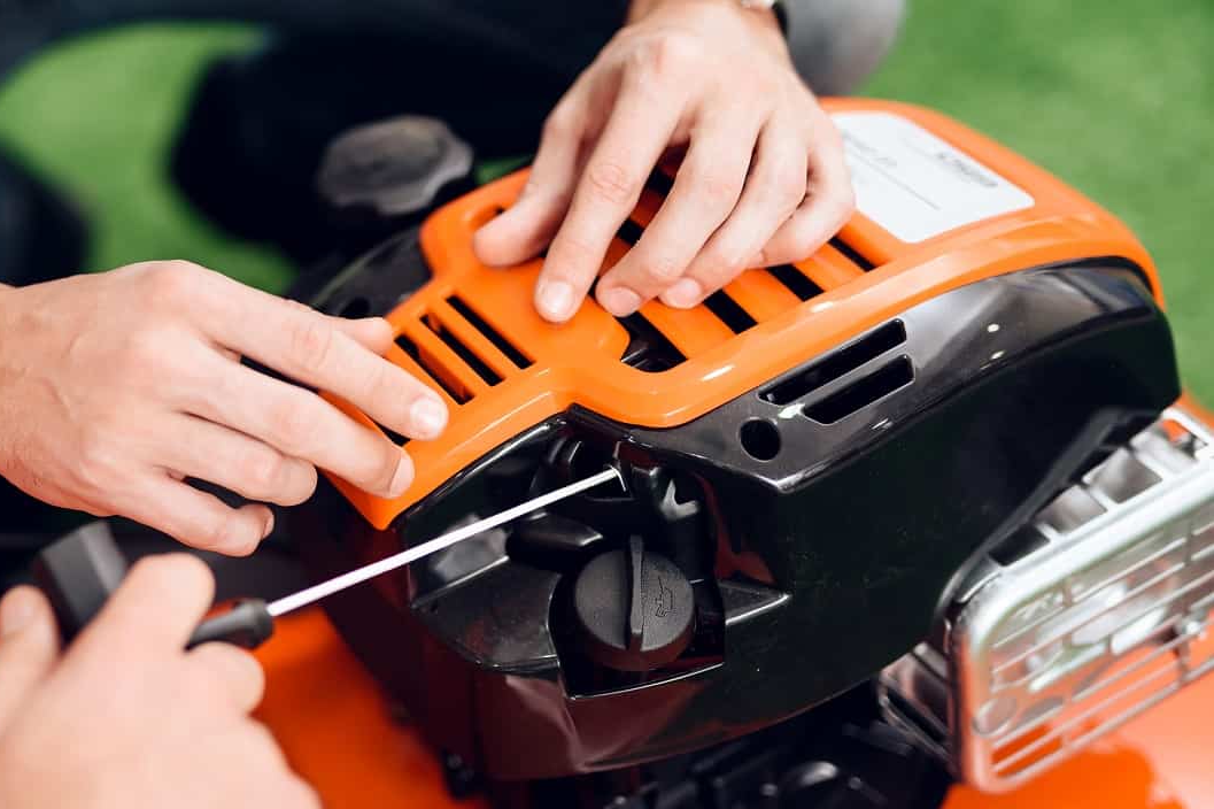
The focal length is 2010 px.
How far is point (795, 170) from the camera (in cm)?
66.7
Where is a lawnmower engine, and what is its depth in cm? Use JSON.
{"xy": [772, 523], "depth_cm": 62.5}
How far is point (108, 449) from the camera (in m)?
0.62
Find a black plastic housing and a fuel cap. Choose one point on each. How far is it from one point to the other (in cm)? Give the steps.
Black plastic housing: at (782, 517), depth: about 62.4 cm
Fuel cap: at (393, 169), depth: about 76.3 cm
Offset in the image plane: about 17.6 cm
Depth offset = 76.3 - 62.4 = 13.9 cm
Distance = sqrt(offset in the image plane^2 + depth offset^2) = sqrt(17.6^2 + 13.9^2) = 22.4 cm
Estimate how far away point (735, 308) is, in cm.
66.3
